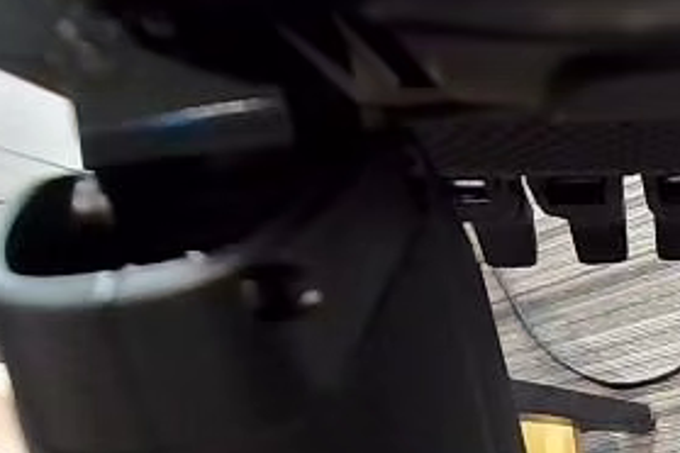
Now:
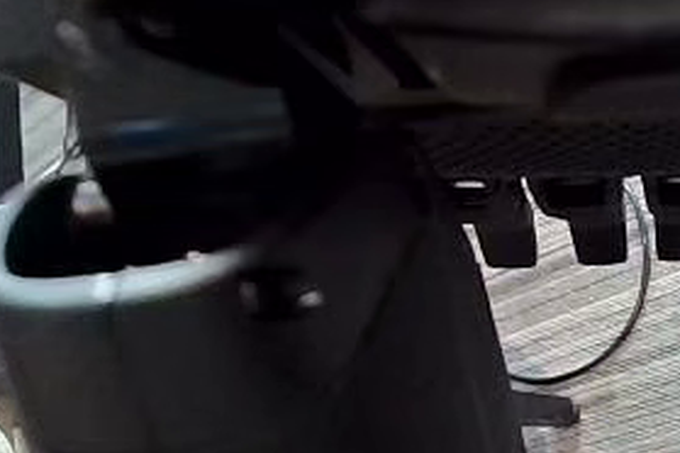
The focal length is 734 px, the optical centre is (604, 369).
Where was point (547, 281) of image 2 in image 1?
[630, 285]
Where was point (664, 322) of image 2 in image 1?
out of view
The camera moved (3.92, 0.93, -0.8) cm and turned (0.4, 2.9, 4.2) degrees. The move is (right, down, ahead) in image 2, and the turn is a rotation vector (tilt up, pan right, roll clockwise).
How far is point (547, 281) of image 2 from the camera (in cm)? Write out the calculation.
Same point in image 1: (630, 285)
Lens distortion: small
Corrected for the turn = (630, 285) rotated by (-0.4, -2.9, -4.2) degrees = (587, 290)
Shift in x = 587 - 547 = 40 px
Pixels from centre = 587 - 604 = -17 px
Depth = (focal length * move right - pixels from centre * move ahead) / shift = (734 * 3.92 - (-17) * (-0.8)) / 40 = (2877.28 - 13.6) / 40 = 2863.68 / 40 = 71.6 cm
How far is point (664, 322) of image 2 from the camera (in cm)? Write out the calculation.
Same point in image 1: out of view, so can't triangulate
Depth ≈ 65.0 cm
